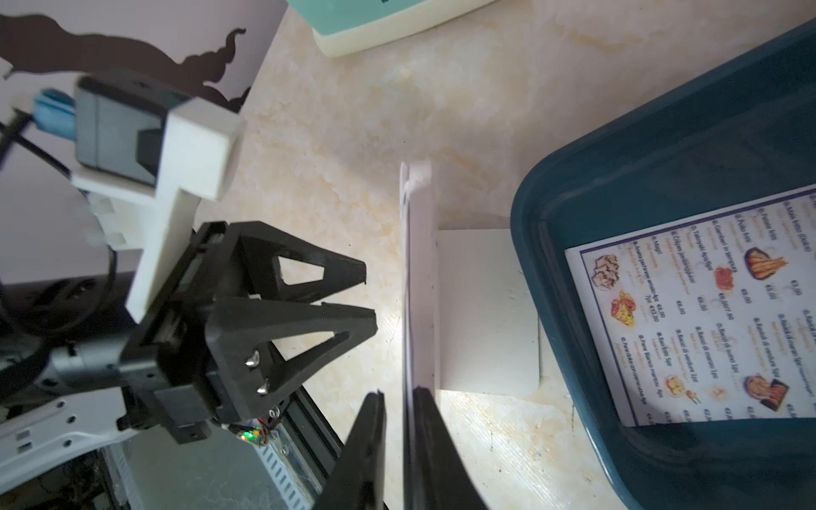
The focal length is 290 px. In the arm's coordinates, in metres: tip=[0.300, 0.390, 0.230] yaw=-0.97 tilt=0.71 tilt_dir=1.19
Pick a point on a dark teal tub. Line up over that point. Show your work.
Dark teal tub: pixel (618, 154)
Going straight down, the gripper lands at: (491, 323)
Gap right in the picture ≈ 0.105 m
Gap up in the picture ≈ 0.134 m
Picture right, in the arm's axes = (cos(yaw), sin(yaw)) = (cos(-0.97), sin(-0.97)) = (0.565, -0.825)
Picture up, in the arm's axes = (-sin(yaw), cos(yaw)) = (0.825, 0.565)
Move = gap right × picture right + gap up × picture up = 0.105 × (0.565, -0.825) + 0.134 × (0.825, 0.565) = (0.170, -0.011) m
New position = tip + move = (0.300, 0.390) + (0.170, -0.011) = (0.470, 0.379) m
Length of the move = √(0.170² + (-0.011)²) = 0.170 m
Lined up already (within 0.02 m)? 0.170 ≥ 0.02, so no
